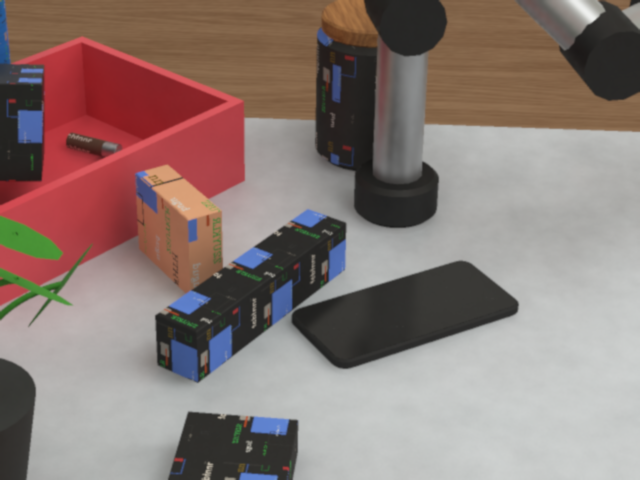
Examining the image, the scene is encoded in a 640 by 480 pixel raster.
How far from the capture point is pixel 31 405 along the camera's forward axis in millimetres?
890

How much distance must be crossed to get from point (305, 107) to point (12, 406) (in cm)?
207.5

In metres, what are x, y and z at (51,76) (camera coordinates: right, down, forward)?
(-0.238, -0.145, 1.346)

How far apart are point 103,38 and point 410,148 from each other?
82.33 inches

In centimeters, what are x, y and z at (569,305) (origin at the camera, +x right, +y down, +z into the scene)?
(18.7, 4.9, 113.7)

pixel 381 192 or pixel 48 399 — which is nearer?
pixel 48 399

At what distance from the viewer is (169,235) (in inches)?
44.78

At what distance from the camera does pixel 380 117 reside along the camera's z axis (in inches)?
47.30

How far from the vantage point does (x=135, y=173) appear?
1187 millimetres

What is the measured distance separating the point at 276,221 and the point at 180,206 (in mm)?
138

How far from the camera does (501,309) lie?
1115 mm

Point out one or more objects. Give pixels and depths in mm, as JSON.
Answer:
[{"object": "battery", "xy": [92, 145], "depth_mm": 1319}]

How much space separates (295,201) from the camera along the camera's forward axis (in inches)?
49.90

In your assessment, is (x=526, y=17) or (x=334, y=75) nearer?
(x=334, y=75)

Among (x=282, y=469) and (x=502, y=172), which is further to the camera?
(x=502, y=172)

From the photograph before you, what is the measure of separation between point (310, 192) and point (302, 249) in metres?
0.172

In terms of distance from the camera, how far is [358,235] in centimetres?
122.1

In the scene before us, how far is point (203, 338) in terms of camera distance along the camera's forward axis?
103.1 cm
